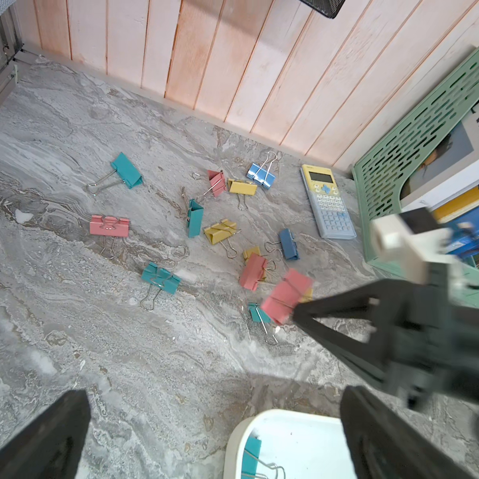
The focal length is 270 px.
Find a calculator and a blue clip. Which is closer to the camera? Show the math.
Calculator: pixel (331, 215), depth: about 52.6 cm
Blue clip: pixel (286, 238), depth: about 46.6 cm
Comparison: 46.6 < 52.6
Closer: blue clip
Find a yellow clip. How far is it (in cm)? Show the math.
Location: (222, 230)
Opposite edges: (208, 238), (236, 222)
Size in the image = sqrt((236 - 208)^2 + (238 - 222)^2) = 32 px
Real size: about 5.5 cm
Distance from the camera = focal length * real size / size in the image = 270 * 5.5 / 32 = 46.4 cm
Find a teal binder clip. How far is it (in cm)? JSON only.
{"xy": [121, 165], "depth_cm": 42.5}
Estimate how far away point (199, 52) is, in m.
0.490
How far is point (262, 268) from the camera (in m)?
0.410
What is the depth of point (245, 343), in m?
0.379
